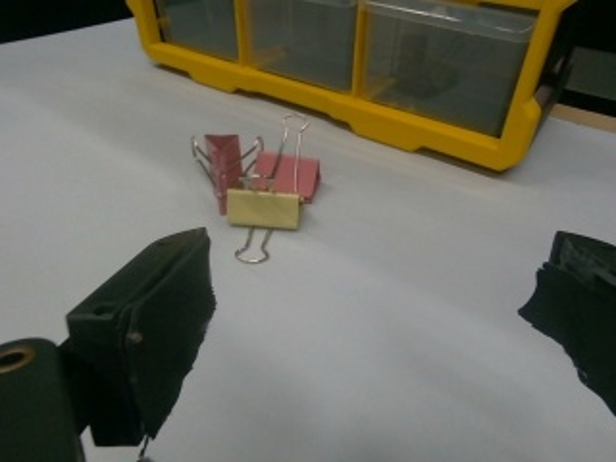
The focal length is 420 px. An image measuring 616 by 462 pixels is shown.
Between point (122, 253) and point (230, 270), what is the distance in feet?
0.20

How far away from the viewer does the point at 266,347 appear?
18.4cm

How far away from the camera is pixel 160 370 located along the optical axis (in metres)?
0.07

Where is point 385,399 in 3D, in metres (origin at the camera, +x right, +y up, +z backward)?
(0.031, -0.067, -0.164)

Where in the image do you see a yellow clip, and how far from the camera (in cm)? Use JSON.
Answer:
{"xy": [264, 210], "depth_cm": 24.0}

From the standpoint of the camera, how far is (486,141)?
0.28m

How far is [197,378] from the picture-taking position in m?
0.17

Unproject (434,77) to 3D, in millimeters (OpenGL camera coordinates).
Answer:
(89, 108, -288)

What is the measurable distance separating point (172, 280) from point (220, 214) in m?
0.18

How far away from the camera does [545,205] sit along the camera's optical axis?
26.4cm

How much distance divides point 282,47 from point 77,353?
338 millimetres

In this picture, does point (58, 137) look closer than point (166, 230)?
No

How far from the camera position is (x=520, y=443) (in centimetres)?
14.9

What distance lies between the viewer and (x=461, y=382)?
0.17 meters

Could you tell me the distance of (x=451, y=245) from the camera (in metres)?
0.23

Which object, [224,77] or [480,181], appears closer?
[480,181]

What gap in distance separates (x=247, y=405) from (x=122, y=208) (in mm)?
156

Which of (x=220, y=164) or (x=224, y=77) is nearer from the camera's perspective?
(x=220, y=164)
